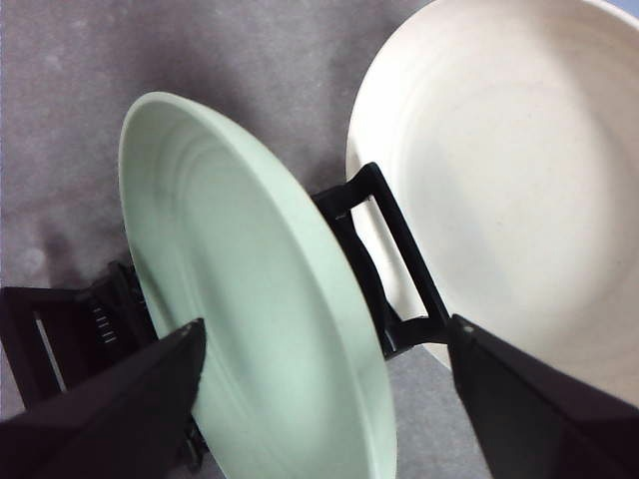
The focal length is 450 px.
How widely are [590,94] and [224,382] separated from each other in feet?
0.724

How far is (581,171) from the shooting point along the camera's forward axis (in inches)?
7.44

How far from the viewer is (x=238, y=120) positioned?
32.3 centimetres

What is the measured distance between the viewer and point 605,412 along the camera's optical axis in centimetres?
7.9

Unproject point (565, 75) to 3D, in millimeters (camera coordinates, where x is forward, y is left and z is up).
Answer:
(182, -96, 66)

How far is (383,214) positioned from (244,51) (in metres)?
0.173

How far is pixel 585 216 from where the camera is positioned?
0.630ft

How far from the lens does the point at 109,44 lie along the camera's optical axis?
31.7cm

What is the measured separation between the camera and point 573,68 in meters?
0.178

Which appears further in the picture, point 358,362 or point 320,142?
point 320,142

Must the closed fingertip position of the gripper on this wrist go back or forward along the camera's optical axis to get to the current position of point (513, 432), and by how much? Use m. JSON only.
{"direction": "back", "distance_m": 0.035}

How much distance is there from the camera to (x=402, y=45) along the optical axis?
0.220 meters

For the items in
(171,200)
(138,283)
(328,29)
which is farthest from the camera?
(328,29)

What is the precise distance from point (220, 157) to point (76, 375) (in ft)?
0.526

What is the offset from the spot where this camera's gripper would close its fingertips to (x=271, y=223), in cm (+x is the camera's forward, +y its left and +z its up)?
(3.2, 2.0, 3.3)

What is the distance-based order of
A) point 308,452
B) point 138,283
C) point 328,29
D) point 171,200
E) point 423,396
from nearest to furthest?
point 308,452
point 171,200
point 138,283
point 423,396
point 328,29

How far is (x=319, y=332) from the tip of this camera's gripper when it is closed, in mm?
33

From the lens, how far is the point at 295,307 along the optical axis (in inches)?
6.91

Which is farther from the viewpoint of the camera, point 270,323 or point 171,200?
point 171,200

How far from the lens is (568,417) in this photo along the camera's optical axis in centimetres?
8.0

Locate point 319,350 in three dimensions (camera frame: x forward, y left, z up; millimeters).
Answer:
(169, 3, -41)

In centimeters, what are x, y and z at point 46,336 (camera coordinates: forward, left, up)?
(23.5, 14.4, -5.0)

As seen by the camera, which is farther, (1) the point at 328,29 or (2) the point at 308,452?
(1) the point at 328,29

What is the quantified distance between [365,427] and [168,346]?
55 mm

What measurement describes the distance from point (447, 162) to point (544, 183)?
0.182 feet

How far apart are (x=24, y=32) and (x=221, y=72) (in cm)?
13.4

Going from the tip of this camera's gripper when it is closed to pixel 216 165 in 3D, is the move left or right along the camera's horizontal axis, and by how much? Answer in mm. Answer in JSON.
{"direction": "left", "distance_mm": 42}
